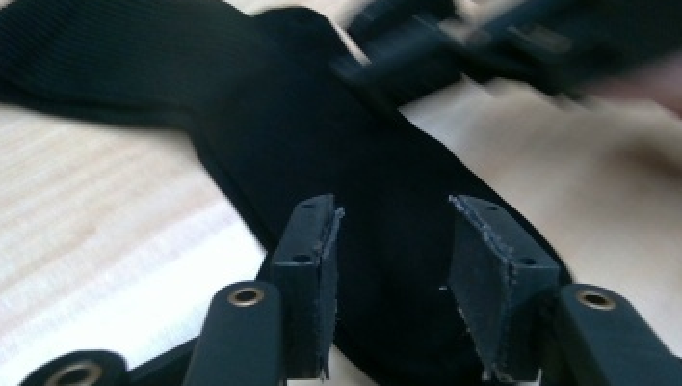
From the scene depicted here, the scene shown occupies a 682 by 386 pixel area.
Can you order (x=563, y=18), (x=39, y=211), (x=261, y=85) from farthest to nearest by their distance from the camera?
1. (x=261, y=85)
2. (x=39, y=211)
3. (x=563, y=18)

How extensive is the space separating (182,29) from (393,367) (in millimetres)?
178

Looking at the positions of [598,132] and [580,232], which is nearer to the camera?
[580,232]

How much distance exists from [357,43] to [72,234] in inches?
4.85

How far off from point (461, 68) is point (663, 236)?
11.5 centimetres

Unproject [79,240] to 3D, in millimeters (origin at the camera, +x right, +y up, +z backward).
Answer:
(-92, -17, -150)

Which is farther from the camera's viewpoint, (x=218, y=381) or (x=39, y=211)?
(x=39, y=211)

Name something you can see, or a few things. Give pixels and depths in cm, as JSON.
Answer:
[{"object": "sock", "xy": [313, 128], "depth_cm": 16.9}]

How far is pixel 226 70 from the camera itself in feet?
0.625

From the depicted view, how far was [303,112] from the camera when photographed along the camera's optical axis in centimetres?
17.3

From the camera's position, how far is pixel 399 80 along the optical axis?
13.3 cm

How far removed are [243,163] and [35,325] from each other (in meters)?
0.086

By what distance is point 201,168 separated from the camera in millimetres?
170

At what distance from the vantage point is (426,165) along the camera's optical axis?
163 mm

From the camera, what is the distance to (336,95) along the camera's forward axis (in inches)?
7.03

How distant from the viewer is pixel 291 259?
0.073 meters

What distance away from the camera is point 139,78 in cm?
18.8

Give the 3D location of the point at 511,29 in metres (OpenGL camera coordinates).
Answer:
(0.046, 0.044, -0.113)
